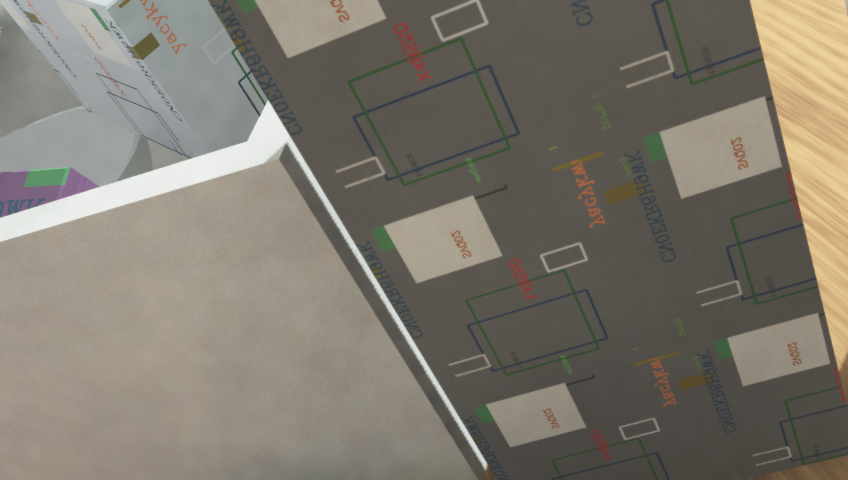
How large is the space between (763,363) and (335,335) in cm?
10.1

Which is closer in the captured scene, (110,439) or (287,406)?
(287,406)

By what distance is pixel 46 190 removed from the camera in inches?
11.42

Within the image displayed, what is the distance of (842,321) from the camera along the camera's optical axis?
0.26m

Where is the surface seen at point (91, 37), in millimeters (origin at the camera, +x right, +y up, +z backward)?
(-122, 74, -346)

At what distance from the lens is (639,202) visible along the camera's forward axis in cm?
18.4

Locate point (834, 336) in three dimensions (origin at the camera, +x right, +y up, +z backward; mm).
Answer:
(112, -26, -257)

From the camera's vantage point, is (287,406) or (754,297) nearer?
(754,297)

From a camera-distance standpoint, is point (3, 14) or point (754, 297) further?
point (3, 14)

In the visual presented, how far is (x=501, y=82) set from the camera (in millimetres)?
169

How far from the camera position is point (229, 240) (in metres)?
0.22

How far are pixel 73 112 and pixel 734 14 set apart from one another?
39.0cm

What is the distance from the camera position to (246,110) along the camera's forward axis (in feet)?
1.18

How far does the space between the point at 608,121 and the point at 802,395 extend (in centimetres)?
8.9

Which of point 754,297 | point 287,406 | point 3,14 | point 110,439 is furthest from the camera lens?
point 3,14

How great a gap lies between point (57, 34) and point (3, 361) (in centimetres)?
16.5

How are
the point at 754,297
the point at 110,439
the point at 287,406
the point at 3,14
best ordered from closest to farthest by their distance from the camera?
the point at 754,297 < the point at 287,406 < the point at 110,439 < the point at 3,14

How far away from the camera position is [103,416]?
271mm

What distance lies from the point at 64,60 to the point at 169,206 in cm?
21.9

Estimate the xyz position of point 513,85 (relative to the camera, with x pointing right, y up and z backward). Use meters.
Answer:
(0.016, 0.028, -0.169)

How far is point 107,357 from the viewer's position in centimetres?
25.3

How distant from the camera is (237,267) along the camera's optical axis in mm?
224
